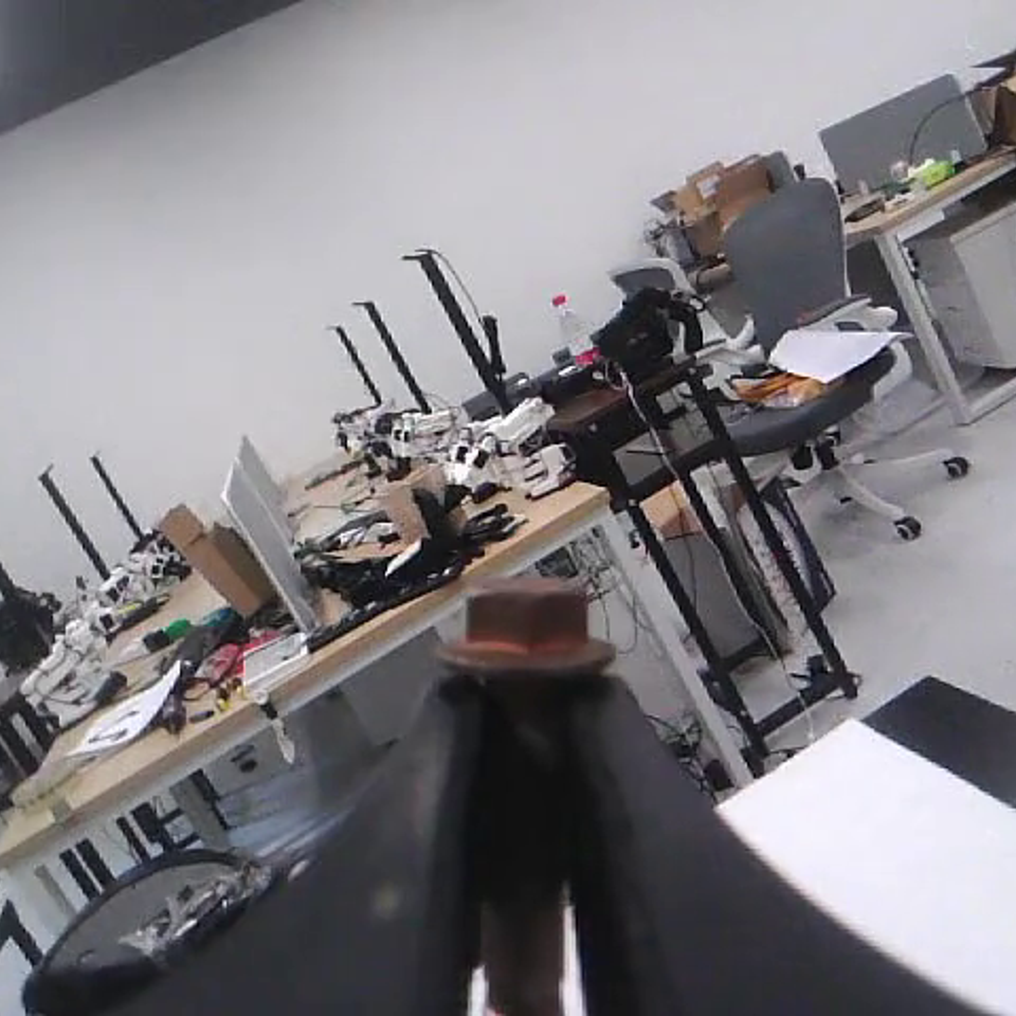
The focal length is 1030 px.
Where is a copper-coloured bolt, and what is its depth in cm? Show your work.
Position in the image: (528, 623)
Edge pixels: (527, 578), (527, 672)
Apparent size = 672 − 578 = 94 px
Actual size ≈ 1.1 cm
Distance from the camera = focal length × actual size ÷ apparent size = 1030 × 1.1 ÷ 94 = 12.1 cm
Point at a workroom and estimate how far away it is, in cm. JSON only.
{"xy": [528, 506], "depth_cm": 207.2}
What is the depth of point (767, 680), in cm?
254.1
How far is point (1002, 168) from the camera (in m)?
3.411
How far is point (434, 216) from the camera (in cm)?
495.7
